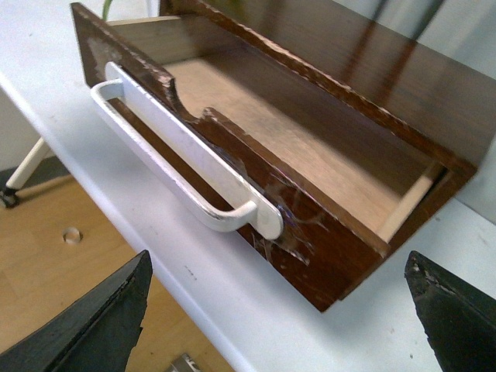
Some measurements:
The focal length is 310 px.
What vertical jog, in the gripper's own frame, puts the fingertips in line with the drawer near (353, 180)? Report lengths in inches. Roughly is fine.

3 down

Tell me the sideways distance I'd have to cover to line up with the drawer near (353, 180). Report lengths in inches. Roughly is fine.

4 to the right

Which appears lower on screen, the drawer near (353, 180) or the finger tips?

the finger tips

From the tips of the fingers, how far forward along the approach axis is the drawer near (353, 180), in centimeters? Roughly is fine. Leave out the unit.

19

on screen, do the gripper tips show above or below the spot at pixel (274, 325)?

above

